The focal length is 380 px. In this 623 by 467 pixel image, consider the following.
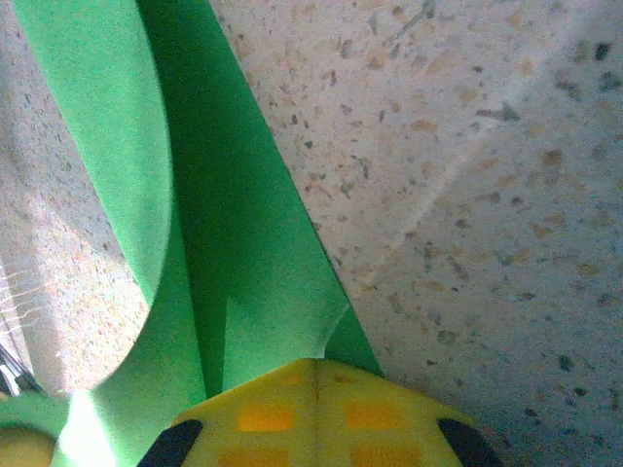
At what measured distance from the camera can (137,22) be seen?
9.6 cm

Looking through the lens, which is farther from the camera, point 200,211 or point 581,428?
point 200,211

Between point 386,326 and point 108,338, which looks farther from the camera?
point 108,338

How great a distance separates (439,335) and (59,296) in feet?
0.821

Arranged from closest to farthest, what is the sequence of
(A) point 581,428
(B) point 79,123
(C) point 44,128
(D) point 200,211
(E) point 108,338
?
(A) point 581,428 < (D) point 200,211 < (B) point 79,123 < (C) point 44,128 < (E) point 108,338

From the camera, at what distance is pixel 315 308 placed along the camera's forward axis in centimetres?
8.6

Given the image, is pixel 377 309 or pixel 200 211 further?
pixel 200 211

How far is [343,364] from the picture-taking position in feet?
0.281

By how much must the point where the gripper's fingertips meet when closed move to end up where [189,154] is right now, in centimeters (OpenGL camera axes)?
(-3.4, 5.6, -0.6)

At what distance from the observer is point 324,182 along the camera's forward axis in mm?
74

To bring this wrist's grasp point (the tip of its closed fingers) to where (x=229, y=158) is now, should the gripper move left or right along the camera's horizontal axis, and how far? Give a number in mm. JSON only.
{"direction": "left", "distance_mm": 21}

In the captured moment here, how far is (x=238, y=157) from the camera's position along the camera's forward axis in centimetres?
8.7

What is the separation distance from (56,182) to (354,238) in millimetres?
165

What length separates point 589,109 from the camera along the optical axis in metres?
0.045

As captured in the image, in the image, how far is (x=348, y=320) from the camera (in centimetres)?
8.1

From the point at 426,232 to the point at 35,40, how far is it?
6.39 inches

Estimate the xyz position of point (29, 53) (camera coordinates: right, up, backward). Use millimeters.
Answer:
(-112, 73, -149)

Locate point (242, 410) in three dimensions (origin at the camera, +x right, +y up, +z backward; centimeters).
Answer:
(-1.2, -3.1, -6.7)

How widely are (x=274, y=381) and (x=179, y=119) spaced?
68mm

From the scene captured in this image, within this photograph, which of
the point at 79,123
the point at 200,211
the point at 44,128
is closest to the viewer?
the point at 200,211

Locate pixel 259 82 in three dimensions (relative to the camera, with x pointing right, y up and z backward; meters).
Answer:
(-0.011, 0.032, -0.077)

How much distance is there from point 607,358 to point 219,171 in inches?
3.25

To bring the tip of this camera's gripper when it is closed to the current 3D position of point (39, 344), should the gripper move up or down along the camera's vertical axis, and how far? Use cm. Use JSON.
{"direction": "down", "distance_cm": 6.4}

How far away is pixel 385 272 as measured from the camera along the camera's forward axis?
72 millimetres

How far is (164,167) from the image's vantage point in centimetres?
10.9

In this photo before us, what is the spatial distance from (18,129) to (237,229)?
165 mm

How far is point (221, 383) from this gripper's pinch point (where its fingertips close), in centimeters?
4.9
